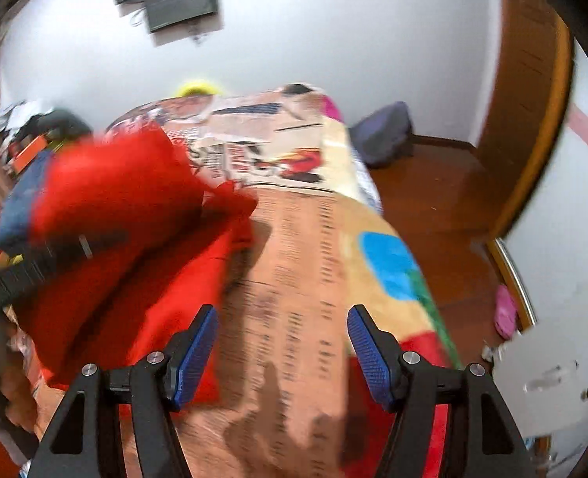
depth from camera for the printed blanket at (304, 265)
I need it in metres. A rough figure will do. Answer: Approx. 0.26 m.
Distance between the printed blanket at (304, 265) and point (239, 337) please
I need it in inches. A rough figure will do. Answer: Approx. 4 in.
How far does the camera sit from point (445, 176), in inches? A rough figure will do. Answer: Approx. 52 in.
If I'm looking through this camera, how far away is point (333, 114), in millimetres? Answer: Approx. 682 mm.
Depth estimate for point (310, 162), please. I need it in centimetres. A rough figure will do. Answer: Approx. 54 cm.
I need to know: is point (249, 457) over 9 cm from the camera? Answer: Yes.
